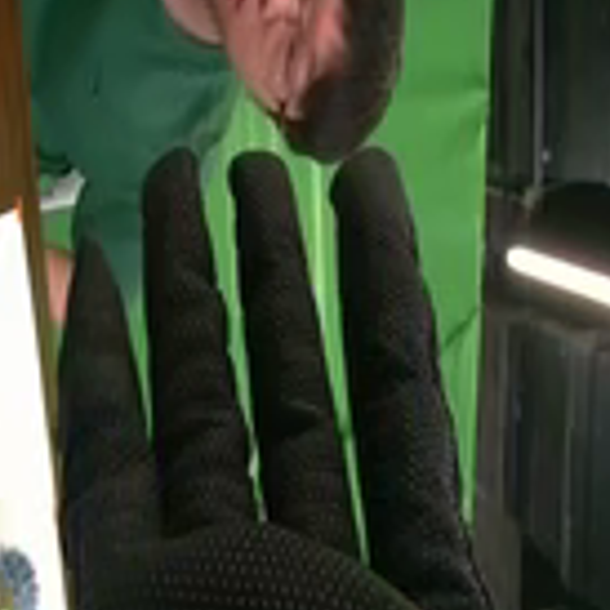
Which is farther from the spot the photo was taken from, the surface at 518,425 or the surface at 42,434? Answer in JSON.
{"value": "surface at 518,425"}
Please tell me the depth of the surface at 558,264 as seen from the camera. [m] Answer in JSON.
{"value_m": 2.02}
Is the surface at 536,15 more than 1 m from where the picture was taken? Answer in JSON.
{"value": true}
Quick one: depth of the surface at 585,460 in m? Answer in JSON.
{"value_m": 2.11}
